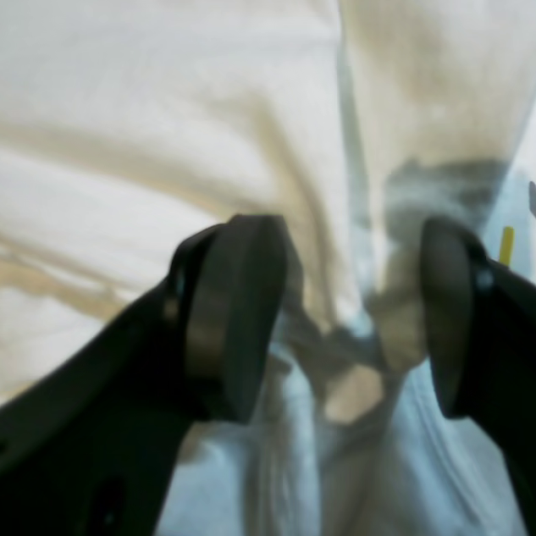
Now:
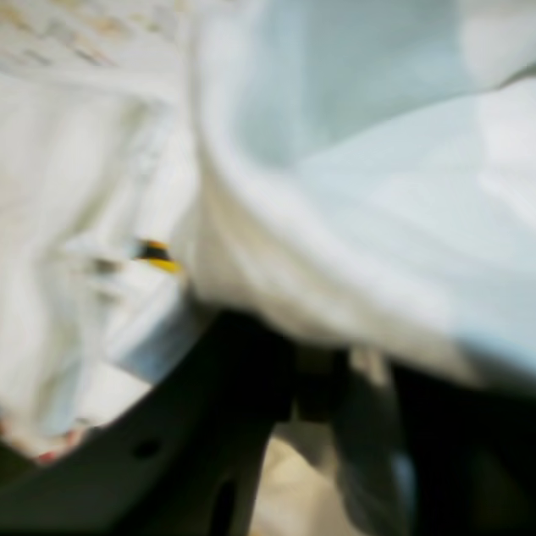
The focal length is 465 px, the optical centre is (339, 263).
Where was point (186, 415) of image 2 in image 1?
on the gripper
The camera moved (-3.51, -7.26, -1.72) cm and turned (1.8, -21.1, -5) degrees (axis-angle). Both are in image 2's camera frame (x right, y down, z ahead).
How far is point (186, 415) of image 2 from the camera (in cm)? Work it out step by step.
Same point in image 1: it moves with the camera, so can't triangulate
Depth ~ 6.1 cm
